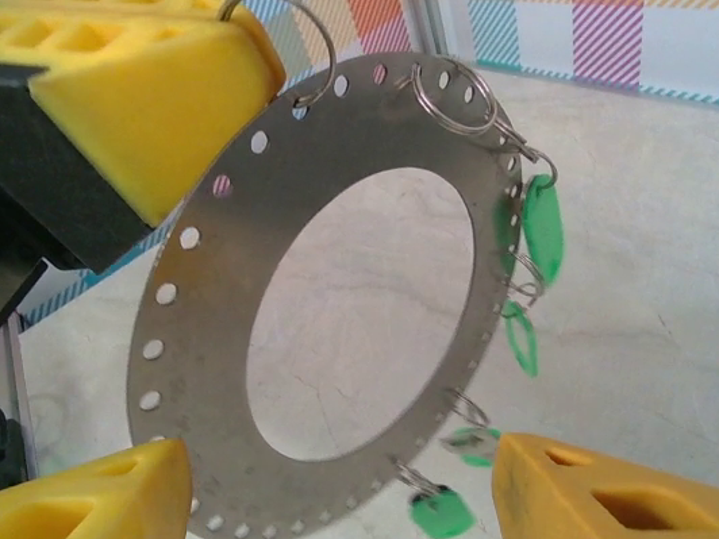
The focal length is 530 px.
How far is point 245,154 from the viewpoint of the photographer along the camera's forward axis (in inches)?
4.25

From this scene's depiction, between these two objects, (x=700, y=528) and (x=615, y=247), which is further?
(x=615, y=247)

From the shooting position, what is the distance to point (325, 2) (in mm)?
741

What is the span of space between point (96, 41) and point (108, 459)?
7.5 centimetres

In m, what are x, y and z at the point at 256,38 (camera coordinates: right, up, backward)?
(-0.019, 0.042, -0.094)

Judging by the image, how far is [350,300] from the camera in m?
0.493

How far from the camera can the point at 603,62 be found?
64.5 centimetres

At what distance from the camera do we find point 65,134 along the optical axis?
90 mm

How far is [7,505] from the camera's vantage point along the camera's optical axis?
6.7 cm

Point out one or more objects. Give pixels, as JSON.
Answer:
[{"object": "keyring", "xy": [197, 346]}]

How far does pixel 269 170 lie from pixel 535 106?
0.601 meters

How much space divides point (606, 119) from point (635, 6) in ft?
0.412

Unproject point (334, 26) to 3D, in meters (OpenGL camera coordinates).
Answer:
(-0.036, 0.353, -0.765)

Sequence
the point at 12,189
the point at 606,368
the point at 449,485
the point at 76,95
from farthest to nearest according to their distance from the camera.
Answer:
the point at 606,368
the point at 449,485
the point at 12,189
the point at 76,95

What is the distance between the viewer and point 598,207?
1.588 feet

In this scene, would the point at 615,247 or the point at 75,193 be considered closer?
the point at 75,193

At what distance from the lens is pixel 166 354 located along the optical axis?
4.57 inches

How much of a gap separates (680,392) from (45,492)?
368 millimetres
